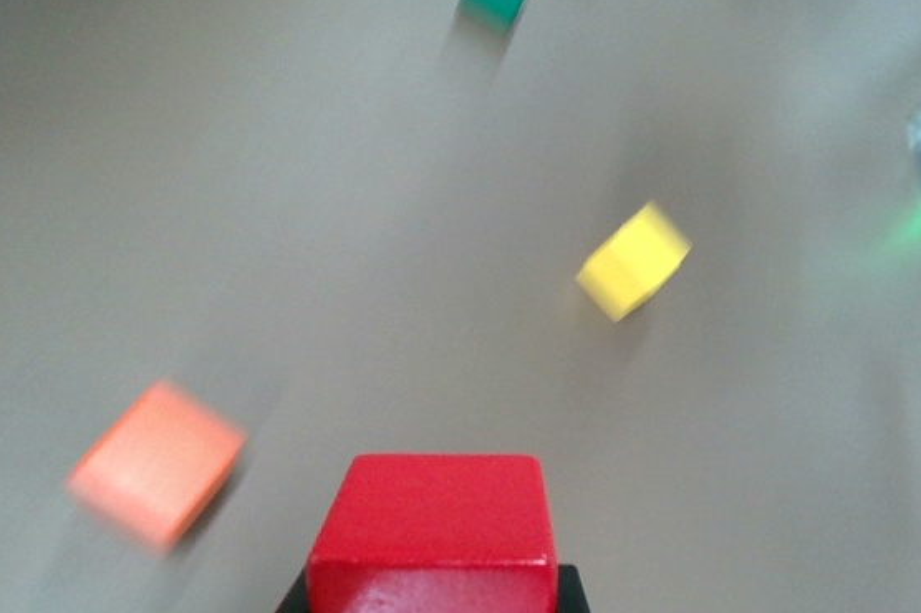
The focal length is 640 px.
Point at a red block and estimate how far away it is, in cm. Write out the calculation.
Pixel: (431, 562)
Opposite edges: (310, 600), (555, 600)
Apparent size = 555 − 310 = 245 px
Actual size ≈ 4.9 cm
Distance = focal length × actual size / apparent size = 640 × 4.9 / 245 = 12.8 cm
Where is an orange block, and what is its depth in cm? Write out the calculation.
Pixel: (159, 464)
Opposite edges: (109, 431), (210, 498)
Apparent size = √((210 − 109)² + (498 − 431)²) = 121 px
Actual size ≈ 5.3 cm
Distance = focal length × actual size / apparent size = 640 × 5.3 / 121 = 28.0 cm
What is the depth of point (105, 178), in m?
0.376
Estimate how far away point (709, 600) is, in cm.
43.2
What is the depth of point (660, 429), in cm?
47.5
